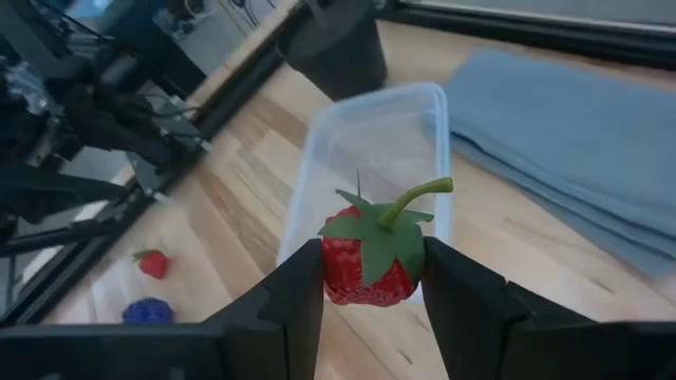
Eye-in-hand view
> Locate a strawberry with one point.
(369, 259)
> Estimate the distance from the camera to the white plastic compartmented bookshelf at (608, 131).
I don't see the white plastic compartmented bookshelf anywhere in the frame.
